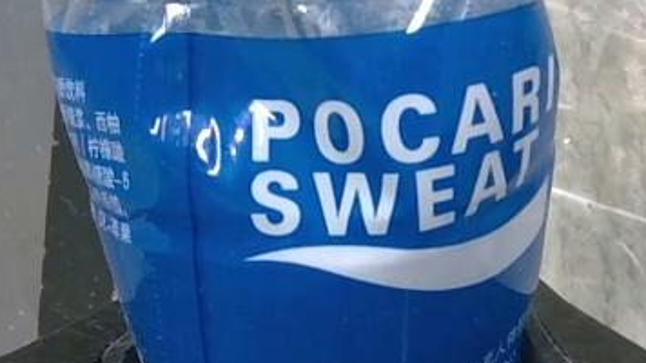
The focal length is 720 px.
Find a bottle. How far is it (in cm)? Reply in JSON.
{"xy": [305, 58], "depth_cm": 6.3}
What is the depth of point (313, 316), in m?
0.07
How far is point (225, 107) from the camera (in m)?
0.07
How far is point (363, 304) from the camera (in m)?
0.07
